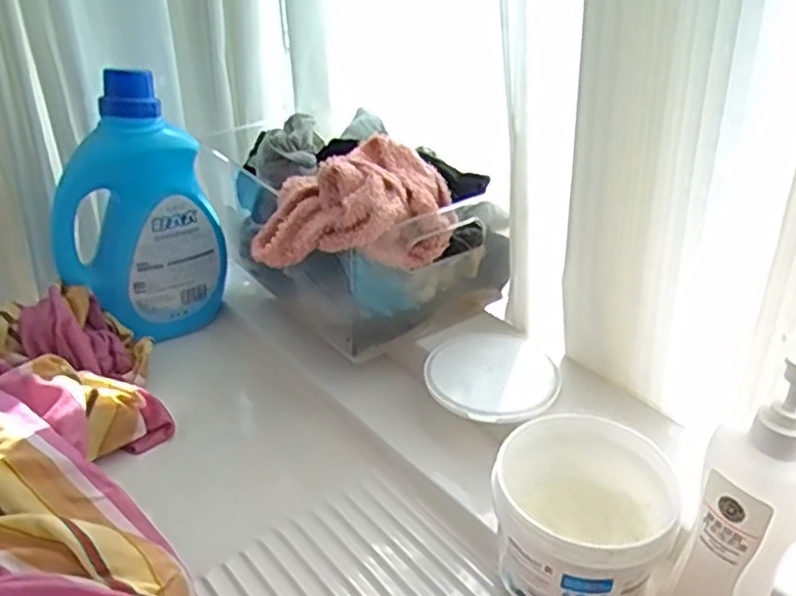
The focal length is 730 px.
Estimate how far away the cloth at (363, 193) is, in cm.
65.0
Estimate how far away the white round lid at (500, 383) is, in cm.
67.6
